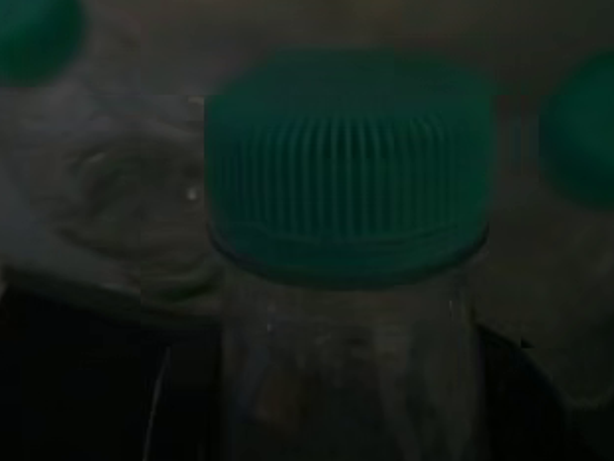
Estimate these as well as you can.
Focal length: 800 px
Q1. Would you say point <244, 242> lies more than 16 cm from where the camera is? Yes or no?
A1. No.

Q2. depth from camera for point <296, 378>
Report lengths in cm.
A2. 7.7 cm.

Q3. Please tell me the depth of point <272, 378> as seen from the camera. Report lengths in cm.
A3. 7.8 cm.

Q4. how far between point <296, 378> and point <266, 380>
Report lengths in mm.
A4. 3 mm.

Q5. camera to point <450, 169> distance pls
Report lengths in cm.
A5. 7.1 cm.

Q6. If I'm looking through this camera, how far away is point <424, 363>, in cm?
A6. 7.7 cm.

